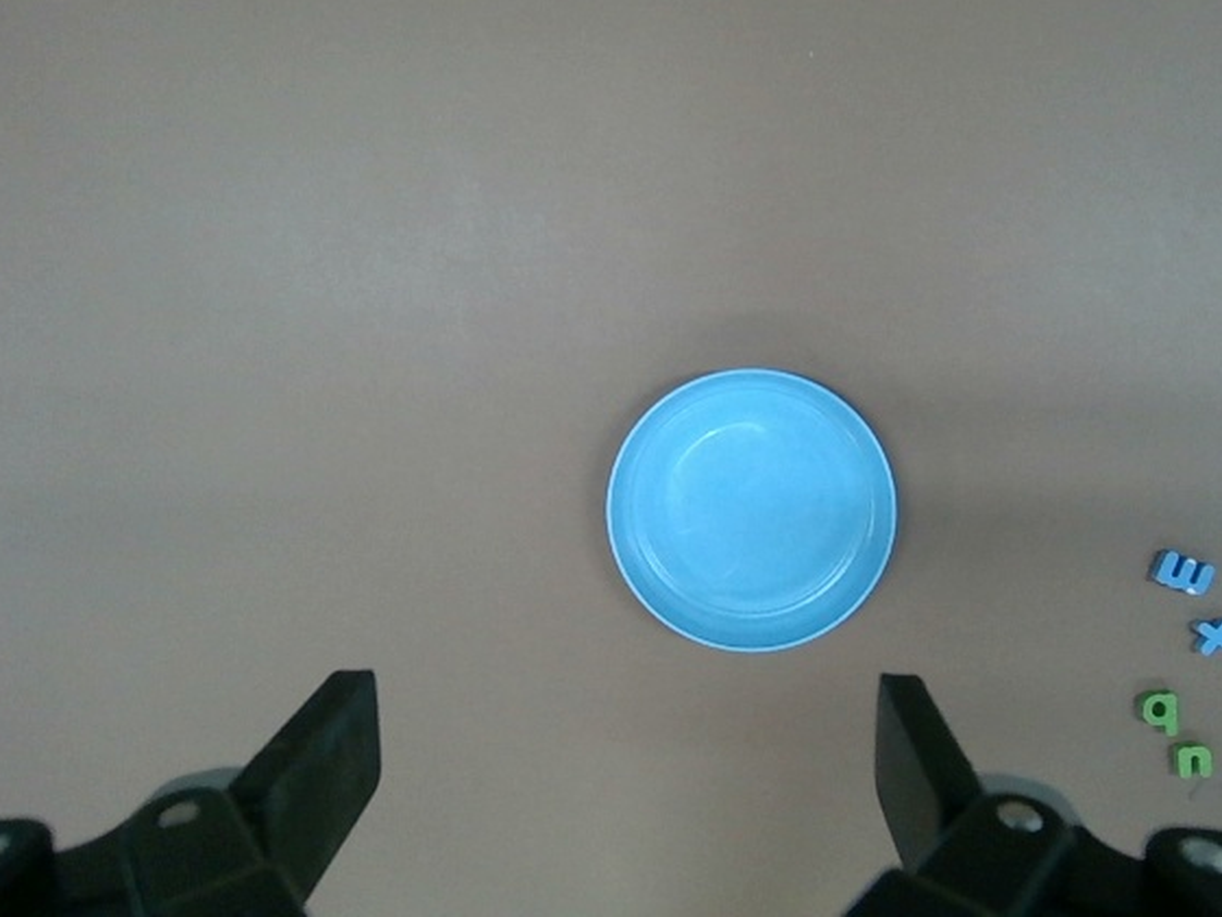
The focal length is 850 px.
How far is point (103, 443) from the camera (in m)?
0.622
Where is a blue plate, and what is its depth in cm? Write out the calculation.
Location: (752, 491)
Edge pixels: (608, 510), (896, 510)
Size in pixels = 896 - 608 = 288 px
Actual size ≈ 19.8 cm
Depth = focal length · actual size / size in pixels = 850 · 19.8 / 288 = 58.4 cm
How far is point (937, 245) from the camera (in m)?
0.587
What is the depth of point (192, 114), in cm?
59.6
